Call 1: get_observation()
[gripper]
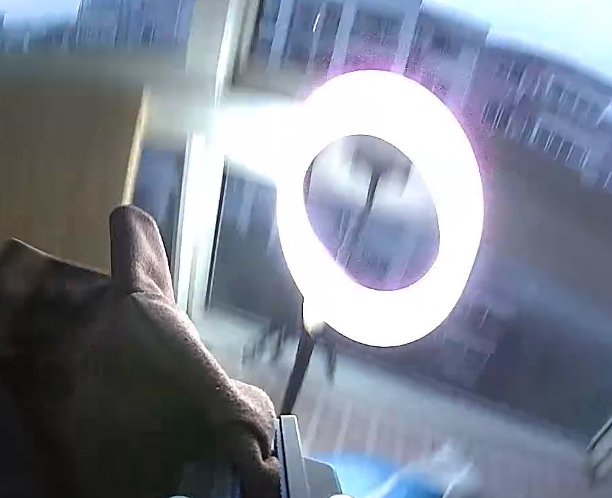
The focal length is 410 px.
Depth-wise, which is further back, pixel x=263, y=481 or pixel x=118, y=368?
Pixel x=118, y=368, I'd say.
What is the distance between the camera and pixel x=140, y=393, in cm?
I'd say 11.2 centimetres.
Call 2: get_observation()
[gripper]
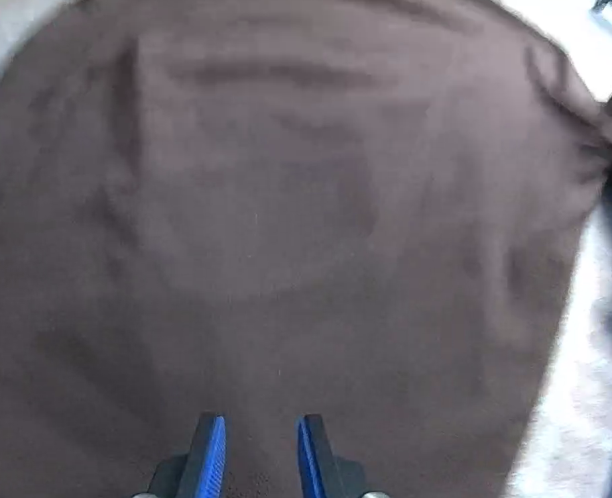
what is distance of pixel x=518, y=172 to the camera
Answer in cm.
Roughly 34.1 centimetres from the viewpoint.
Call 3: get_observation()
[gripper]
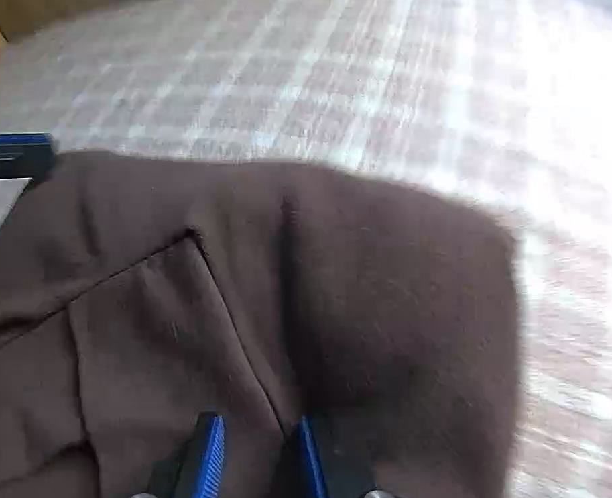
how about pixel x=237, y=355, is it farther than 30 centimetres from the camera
No.
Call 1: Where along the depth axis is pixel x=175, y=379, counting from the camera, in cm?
It's about 11.0 centimetres away.
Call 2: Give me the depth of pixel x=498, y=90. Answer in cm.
39.2 centimetres, roughly.
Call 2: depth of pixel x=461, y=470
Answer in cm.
Roughly 21.2 centimetres from the viewpoint.
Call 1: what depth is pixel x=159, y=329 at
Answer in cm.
Pixel x=159, y=329 sits about 11.4 centimetres away.
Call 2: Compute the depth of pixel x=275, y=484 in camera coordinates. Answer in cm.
I'd estimate 20.7 centimetres.
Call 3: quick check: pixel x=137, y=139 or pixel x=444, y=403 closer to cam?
It looks like pixel x=444, y=403 is nearer.
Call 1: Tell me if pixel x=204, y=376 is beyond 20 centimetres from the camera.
No.
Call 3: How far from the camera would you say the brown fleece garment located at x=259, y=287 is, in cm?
The brown fleece garment located at x=259, y=287 sits about 13.5 centimetres away.
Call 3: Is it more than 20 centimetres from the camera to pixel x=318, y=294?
No.
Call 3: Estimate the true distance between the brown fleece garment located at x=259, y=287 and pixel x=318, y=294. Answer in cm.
I'd say 2.0 centimetres.
